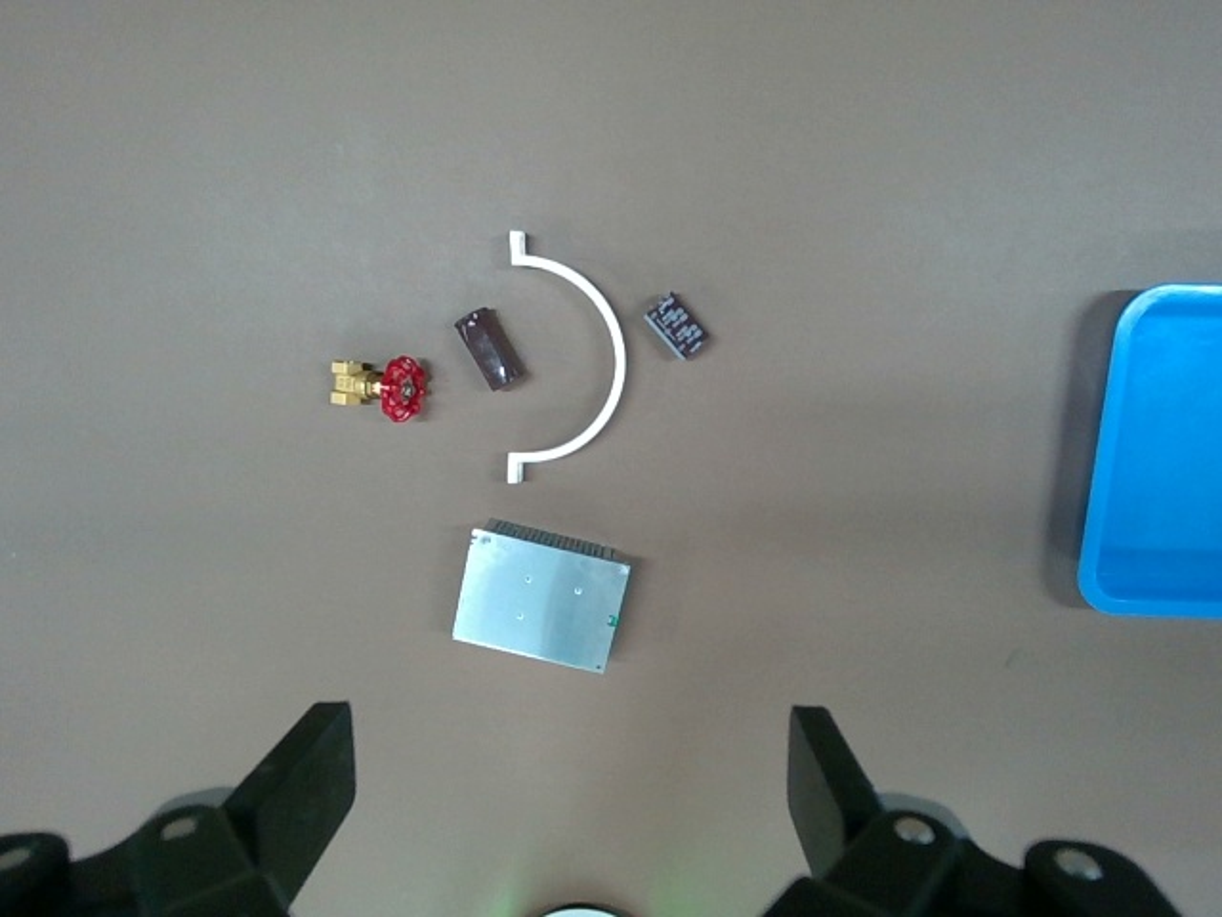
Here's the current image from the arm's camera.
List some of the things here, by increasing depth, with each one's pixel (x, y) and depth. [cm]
1. white curved bracket: [518, 239], 56.7 cm
2. silver metal power supply: [539, 595], 60.3 cm
3. blue plastic tray: [1152, 545], 61.5 cm

